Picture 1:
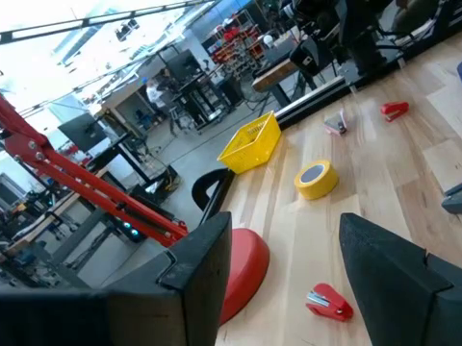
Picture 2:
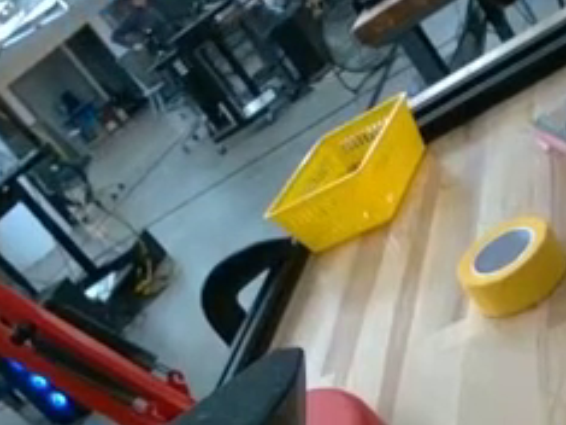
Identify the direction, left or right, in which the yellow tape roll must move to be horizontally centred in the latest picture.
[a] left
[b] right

[a]

